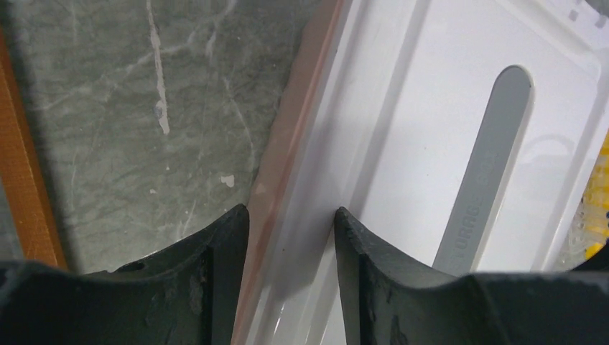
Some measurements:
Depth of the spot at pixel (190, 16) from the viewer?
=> The depth is 24.9 cm.
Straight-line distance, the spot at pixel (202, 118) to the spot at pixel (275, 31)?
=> Around 10.1 cm.
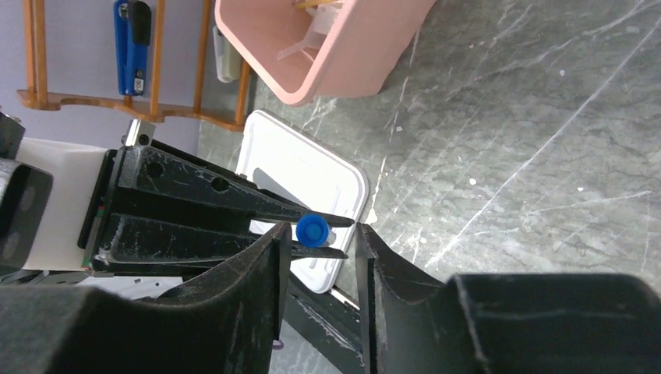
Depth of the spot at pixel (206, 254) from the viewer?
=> The depth is 17.4 cm.
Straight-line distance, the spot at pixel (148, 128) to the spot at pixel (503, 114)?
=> Around 32.0 cm.
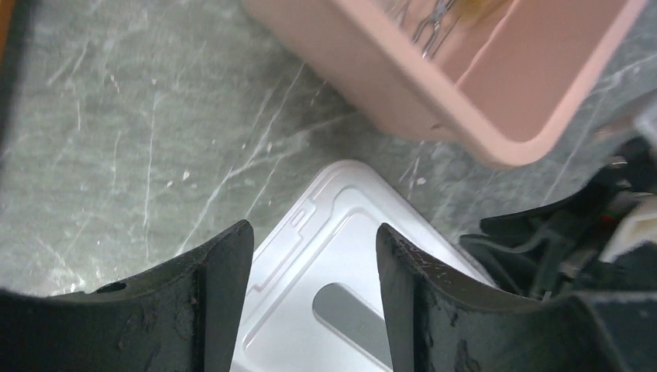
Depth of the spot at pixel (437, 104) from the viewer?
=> The depth is 15.2 cm.
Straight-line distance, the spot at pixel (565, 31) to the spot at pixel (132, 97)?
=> Around 29.2 cm.
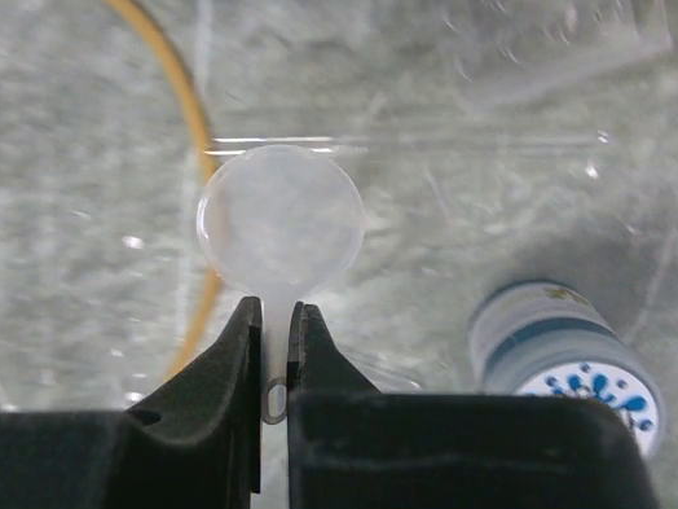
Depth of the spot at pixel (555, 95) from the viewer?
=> The depth is 24.7 cm.
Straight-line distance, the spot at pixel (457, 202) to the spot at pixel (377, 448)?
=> Around 24.2 cm.
